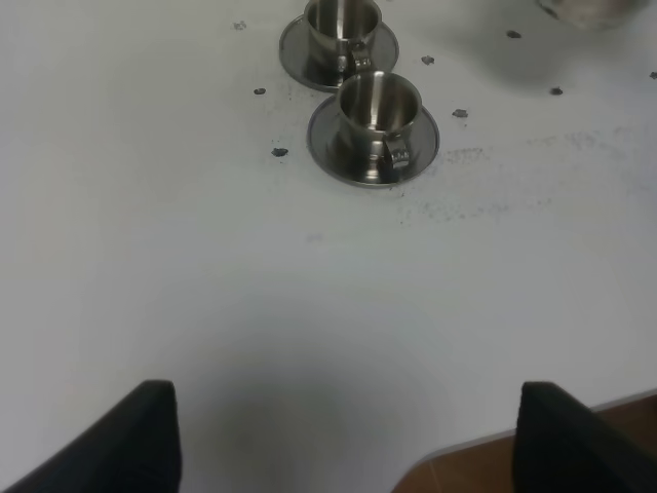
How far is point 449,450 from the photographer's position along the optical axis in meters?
0.328

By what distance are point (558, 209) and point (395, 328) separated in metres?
0.139

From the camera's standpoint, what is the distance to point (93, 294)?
370 mm

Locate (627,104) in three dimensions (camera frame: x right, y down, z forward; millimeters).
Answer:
(217, -101, 457)

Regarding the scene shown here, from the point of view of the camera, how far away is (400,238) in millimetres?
394

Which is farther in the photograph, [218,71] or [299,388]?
[218,71]

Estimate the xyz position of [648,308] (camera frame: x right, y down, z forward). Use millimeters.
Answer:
(189, 39, 372)

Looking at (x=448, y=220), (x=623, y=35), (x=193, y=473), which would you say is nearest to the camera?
(x=193, y=473)

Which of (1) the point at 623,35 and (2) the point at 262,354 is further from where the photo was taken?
(1) the point at 623,35

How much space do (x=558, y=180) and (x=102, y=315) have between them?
11.90 inches

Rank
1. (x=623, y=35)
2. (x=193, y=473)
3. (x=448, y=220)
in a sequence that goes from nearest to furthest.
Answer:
(x=193, y=473) < (x=448, y=220) < (x=623, y=35)

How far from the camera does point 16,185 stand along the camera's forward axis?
0.409m

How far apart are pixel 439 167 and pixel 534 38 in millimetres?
154

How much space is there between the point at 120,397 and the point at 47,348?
5.3 centimetres

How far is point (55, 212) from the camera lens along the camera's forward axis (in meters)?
0.399

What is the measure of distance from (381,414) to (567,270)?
5.81 inches

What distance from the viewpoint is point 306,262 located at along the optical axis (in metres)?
0.384

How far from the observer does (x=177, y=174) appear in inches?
16.41

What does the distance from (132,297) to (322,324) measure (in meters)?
0.113

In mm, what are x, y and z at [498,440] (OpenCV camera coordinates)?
(90, 104, 331)

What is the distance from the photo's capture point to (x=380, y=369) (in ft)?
1.146

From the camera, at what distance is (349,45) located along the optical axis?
43.6 centimetres
